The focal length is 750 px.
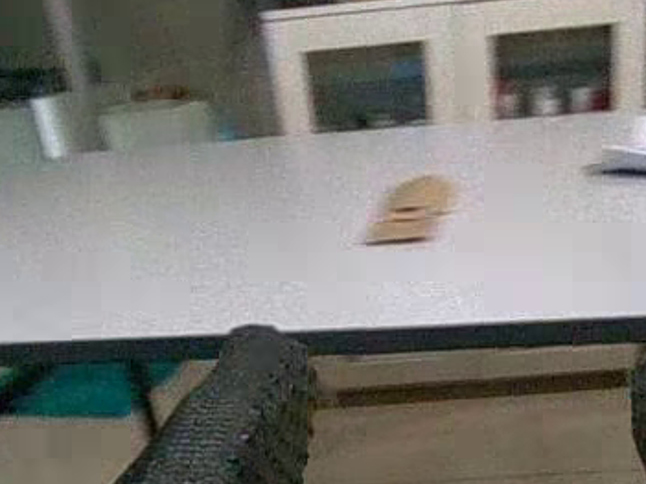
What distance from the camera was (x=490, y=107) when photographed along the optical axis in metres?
1.38

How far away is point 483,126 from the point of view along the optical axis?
1.00 meters

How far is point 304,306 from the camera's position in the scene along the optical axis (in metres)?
0.50

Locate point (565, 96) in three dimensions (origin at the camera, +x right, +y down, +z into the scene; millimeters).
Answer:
(456, -274, 1380)

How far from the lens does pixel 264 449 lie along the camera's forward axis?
77 millimetres

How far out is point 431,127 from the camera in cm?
103.1

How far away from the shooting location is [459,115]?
1.39 meters

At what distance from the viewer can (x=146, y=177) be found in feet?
3.17

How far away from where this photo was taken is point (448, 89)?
54.50 inches

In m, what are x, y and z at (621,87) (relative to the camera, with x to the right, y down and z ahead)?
(0.545, -0.284, 1.333)

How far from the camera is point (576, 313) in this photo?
425 mm

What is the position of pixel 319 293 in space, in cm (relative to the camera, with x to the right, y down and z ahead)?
(-0.2, 3.6, 51.9)
